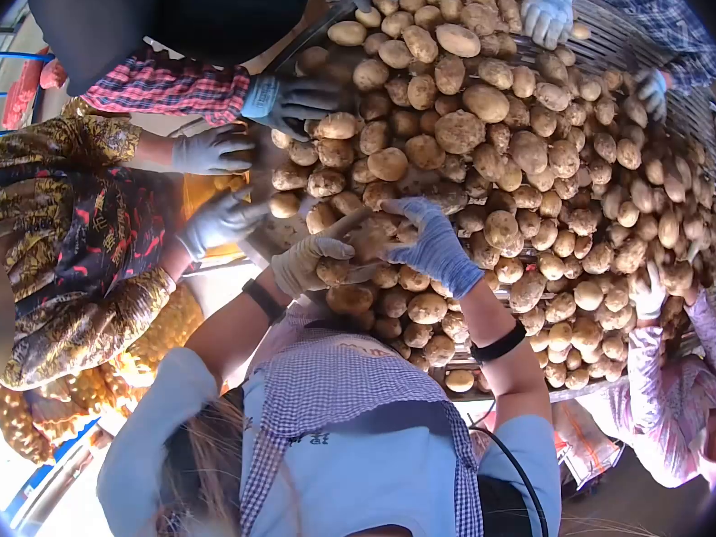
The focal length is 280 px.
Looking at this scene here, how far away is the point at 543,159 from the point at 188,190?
29.13 inches

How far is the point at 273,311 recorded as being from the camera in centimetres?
37.6

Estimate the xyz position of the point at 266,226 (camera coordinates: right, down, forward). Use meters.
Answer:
(-0.191, -0.088, 0.560)

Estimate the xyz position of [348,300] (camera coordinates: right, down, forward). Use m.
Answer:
(-0.016, 0.053, 0.463)

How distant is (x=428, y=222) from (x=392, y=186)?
159 millimetres

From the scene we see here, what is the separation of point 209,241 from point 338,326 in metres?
0.291

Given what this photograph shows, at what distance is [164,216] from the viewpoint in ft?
2.093

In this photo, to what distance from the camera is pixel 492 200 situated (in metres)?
0.433

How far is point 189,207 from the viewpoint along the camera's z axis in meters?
0.569

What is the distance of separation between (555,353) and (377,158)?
1.746 feet

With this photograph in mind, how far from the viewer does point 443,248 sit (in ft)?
1.103

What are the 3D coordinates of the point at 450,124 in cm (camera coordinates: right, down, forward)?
(13.6, -20.9, 35.4)

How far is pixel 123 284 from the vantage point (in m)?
0.392

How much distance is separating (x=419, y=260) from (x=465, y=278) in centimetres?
6.2

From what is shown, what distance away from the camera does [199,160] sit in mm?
427

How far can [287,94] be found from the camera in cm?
36.6

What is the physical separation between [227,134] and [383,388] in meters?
0.500

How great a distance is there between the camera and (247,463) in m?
0.141
